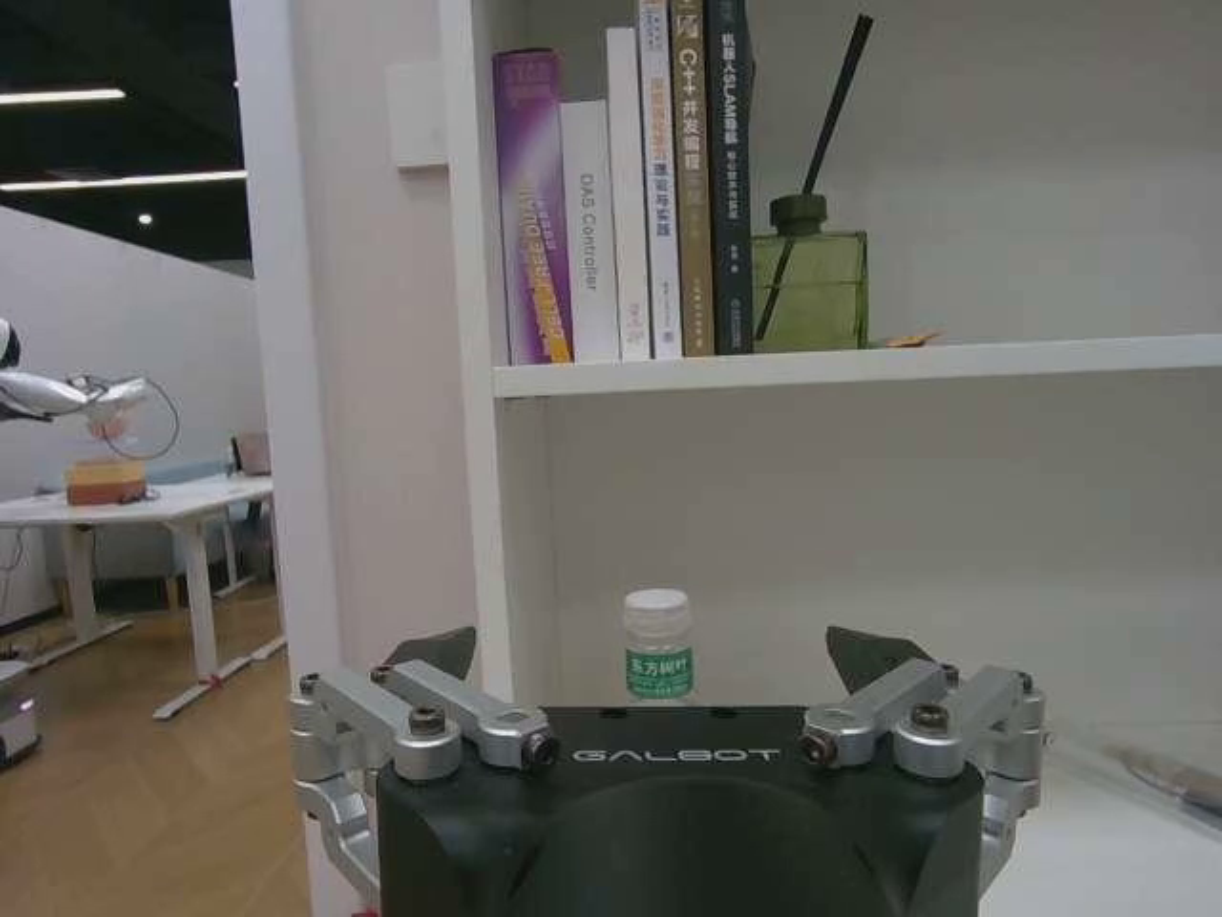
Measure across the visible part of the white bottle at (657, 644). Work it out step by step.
Real size ≈ 3.8 cm
Edge pixels: (628, 645), (691, 644)
Apparent size = √((691 − 628)² + (645 − 644)²) = 63 px
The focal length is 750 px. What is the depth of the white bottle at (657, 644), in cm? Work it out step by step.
Depth = focal length × real size ÷ apparent size = 750 × 3.8 ÷ 63 = 45.2 cm
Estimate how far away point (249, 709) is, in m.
2.58
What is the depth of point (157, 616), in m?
3.63
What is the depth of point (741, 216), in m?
0.48
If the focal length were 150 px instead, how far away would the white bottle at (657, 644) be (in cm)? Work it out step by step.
Depth = focal length × real size ÷ apparent size = 150 × 3.8 ÷ 63 = 9.0 cm
